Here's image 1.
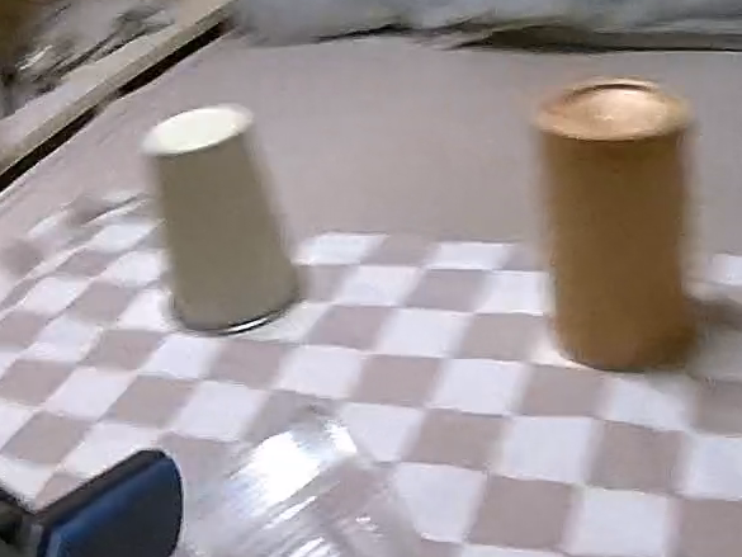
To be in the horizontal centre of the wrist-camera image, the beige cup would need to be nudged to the right.
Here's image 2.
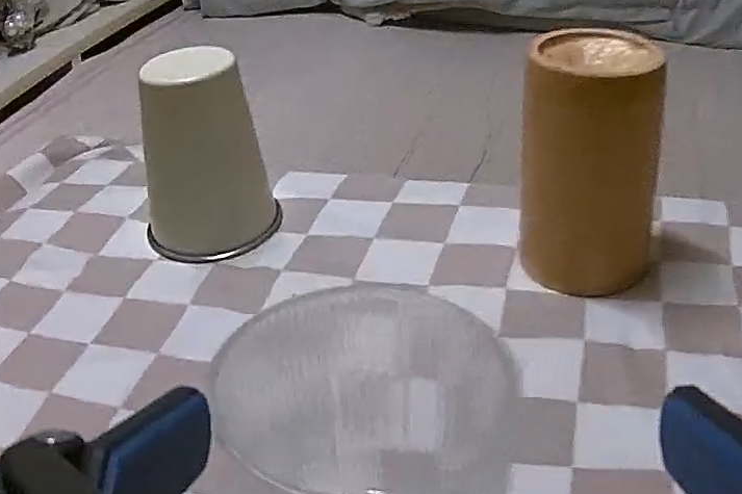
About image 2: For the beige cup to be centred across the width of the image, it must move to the right.
